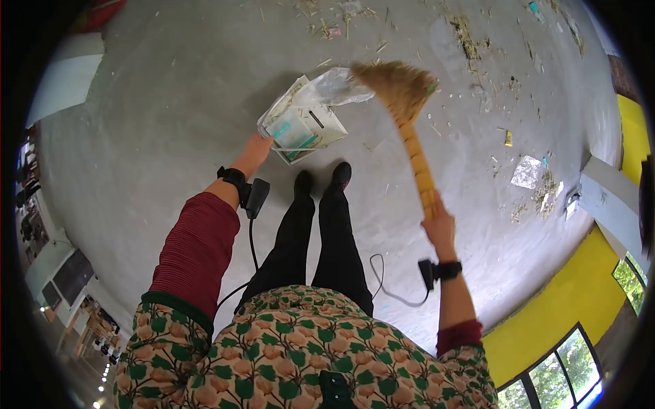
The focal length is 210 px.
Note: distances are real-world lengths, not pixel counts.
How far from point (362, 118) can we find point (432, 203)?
0.658 metres

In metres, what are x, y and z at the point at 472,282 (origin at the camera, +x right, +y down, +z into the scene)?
(1.176, 0.638, 1.446)

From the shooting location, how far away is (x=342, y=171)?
1014mm

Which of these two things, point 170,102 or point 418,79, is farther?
point 170,102

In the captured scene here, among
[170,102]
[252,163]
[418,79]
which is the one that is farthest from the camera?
[170,102]

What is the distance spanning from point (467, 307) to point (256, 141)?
1.783ft

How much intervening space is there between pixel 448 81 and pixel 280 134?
90.2cm

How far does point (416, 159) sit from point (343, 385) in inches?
19.91

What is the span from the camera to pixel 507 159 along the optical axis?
3.373 feet

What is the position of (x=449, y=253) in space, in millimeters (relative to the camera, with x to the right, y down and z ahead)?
(226, 89, 368)

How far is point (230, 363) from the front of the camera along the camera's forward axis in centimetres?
13.0

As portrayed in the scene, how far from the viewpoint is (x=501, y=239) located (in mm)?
1311

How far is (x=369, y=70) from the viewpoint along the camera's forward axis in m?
0.636

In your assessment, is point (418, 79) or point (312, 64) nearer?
point (418, 79)

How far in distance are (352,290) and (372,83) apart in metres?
0.669

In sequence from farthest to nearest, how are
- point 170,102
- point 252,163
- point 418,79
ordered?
point 170,102 → point 418,79 → point 252,163

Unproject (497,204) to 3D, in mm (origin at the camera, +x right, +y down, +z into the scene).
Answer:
(1153, -27, 1174)

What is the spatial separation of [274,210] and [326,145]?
44.1 centimetres

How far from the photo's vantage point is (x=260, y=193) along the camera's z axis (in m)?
0.357

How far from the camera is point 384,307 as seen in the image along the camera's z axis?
159.7 centimetres

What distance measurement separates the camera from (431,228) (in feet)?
1.340

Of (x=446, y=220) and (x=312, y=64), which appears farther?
(x=312, y=64)

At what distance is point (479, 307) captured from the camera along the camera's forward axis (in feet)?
5.447
